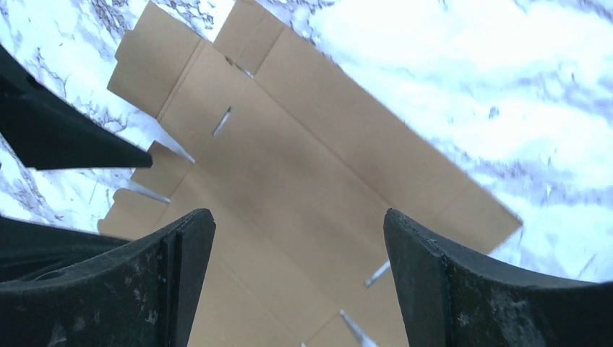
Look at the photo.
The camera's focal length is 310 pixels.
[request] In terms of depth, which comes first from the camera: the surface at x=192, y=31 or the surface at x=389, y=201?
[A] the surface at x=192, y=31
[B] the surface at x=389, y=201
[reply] B
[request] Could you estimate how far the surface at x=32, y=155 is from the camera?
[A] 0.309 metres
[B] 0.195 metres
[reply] B
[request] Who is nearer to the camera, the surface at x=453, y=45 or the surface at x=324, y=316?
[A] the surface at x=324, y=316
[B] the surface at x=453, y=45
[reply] B
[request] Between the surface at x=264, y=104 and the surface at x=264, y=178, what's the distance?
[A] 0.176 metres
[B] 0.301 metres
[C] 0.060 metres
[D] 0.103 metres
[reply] C
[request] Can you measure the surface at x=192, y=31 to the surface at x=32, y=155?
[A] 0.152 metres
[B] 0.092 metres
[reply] A
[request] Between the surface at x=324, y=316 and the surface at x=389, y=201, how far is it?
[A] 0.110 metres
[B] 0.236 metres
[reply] A
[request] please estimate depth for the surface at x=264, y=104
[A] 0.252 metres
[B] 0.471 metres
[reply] A
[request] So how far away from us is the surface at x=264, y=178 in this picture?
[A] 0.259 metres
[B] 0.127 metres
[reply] A
